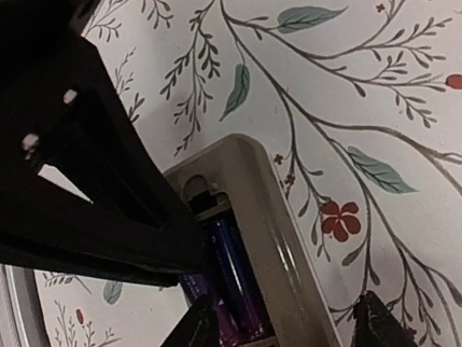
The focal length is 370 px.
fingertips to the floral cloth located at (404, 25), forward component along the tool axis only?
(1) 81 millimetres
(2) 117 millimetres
(1) 81 millimetres
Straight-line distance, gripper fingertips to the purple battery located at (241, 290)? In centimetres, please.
2.1 centimetres.
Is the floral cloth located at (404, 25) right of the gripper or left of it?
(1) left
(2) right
(2) right
